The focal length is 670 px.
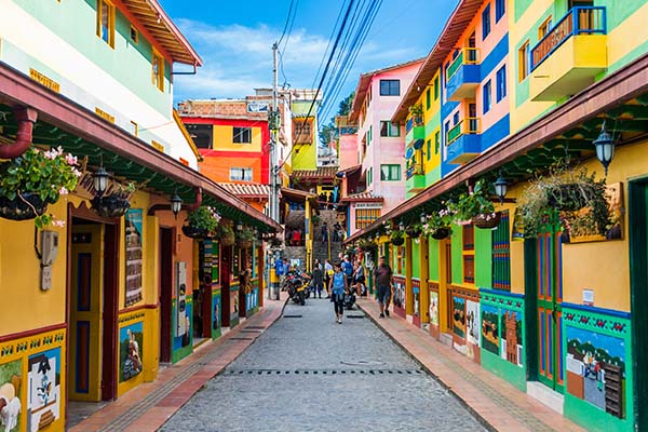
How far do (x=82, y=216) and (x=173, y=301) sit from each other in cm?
446

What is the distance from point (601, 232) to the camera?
6.65 metres

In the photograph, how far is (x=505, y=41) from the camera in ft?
66.0

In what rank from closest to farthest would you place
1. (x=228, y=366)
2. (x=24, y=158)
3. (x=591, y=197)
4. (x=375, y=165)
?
(x=24, y=158) → (x=591, y=197) → (x=228, y=366) → (x=375, y=165)

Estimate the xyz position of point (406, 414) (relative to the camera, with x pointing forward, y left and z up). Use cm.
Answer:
(855, -106, -254)

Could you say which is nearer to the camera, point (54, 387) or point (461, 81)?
point (54, 387)

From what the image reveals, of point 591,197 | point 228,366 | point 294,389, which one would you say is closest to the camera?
point 591,197

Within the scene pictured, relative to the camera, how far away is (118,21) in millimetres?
15875

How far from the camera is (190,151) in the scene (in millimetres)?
25859

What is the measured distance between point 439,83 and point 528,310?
21.3 meters

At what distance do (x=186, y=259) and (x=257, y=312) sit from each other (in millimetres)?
11352

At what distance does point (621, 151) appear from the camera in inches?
254

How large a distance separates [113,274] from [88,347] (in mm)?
1022

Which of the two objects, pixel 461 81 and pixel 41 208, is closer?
pixel 41 208

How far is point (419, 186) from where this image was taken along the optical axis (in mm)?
33375

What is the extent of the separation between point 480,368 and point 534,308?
2536mm

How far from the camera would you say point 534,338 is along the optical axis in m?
9.31

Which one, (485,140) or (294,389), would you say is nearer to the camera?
(294,389)

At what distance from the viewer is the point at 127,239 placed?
31.8 feet

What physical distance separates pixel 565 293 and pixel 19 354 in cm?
594

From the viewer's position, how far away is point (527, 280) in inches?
367

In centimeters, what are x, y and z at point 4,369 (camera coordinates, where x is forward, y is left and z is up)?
(578, 276, -133)

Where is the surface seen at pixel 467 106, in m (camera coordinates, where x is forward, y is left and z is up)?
(25.27, -5.41, 4.15)
